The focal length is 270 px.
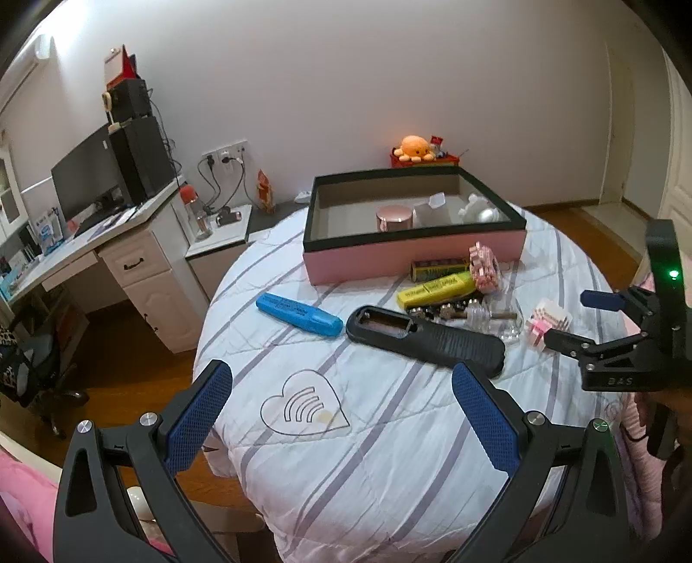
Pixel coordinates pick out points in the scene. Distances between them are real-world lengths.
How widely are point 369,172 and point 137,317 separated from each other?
1.833m

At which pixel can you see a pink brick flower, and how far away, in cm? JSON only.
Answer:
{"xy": [485, 269], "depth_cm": 24.2}

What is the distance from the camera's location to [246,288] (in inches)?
12.90

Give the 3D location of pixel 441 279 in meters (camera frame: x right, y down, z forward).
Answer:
(0.112, -0.005, 0.279)

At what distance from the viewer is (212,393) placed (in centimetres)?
8.7

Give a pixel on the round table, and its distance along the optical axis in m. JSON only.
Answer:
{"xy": [389, 433], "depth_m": 0.170}

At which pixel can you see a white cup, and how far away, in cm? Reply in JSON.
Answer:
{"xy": [433, 210], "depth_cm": 31.9}

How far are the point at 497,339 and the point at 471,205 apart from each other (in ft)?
0.678

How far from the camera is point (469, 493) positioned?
0.399 ft

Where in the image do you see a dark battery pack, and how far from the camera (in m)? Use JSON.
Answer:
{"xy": [439, 269], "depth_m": 0.288}

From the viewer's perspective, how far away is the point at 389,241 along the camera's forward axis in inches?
11.24

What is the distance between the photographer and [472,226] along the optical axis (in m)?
0.273

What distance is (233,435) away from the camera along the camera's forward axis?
18.2cm

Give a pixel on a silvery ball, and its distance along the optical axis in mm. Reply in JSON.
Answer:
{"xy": [487, 215], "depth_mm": 311}

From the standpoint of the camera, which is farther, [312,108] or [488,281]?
[312,108]

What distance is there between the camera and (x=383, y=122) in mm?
1213

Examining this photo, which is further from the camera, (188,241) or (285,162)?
(285,162)

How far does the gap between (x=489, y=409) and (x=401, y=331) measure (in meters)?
0.160

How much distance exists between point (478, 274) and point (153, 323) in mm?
1293

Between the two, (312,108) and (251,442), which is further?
(312,108)

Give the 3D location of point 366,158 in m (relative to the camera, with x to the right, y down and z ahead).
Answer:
(0.144, -0.684, 1.326)

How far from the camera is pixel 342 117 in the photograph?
116.6cm

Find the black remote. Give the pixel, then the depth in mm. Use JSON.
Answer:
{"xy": [426, 340], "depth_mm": 217}
